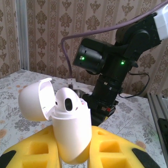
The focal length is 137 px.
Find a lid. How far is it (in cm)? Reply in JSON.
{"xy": [35, 99], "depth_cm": 6.7}
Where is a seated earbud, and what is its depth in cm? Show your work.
Pixel: (67, 104)
Edges: (57, 109), (75, 92)
Size in pixels = √((75 − 57)² + (109 − 92)²) = 25 px
Actual size ≈ 1.2 cm
Depth = focal length × actual size ÷ size in pixels = 137 × 1.2 ÷ 25 = 6.6 cm
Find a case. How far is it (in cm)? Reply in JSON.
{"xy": [71, 134], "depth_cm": 6.6}
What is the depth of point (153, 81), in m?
0.655
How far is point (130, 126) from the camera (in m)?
0.455
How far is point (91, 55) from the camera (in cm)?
28.6
